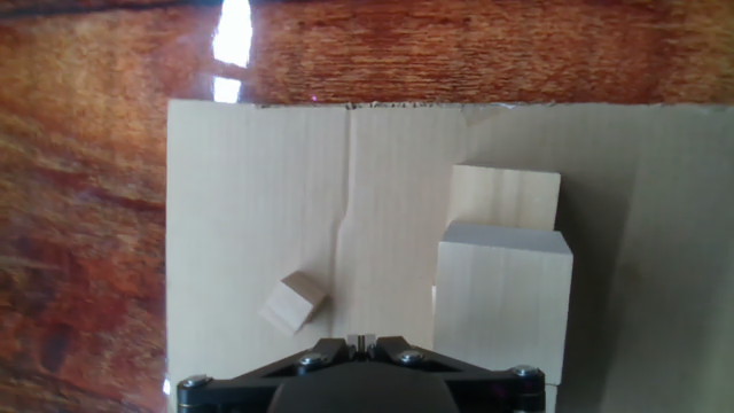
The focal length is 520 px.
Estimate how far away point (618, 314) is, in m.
0.339
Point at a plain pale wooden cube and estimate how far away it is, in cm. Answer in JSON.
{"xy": [296, 296], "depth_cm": 36.1}
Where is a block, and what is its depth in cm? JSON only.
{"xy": [502, 281], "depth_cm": 23.8}
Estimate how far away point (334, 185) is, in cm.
37.8
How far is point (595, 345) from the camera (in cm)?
34.5
